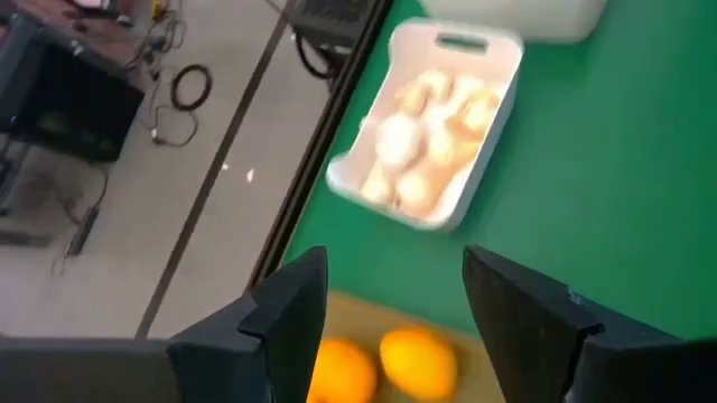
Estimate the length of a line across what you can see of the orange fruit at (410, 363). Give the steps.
Real span ≈ 6.8 cm
Edge pixels: (382, 363), (456, 363)
Apparent span = 456 - 382 = 74 px
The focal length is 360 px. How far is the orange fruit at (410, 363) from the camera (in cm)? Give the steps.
Distance from the camera = focal length · real span / apparent span = 360 · 6.8 / 74 = 33.1 cm
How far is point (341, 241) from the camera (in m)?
0.443
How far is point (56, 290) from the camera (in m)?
2.038
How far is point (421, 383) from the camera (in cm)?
32.1
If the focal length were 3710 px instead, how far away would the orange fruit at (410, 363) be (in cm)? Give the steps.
Distance from the camera = focal length · real span / apparent span = 3710 · 6.8 / 74 = 340.9 cm
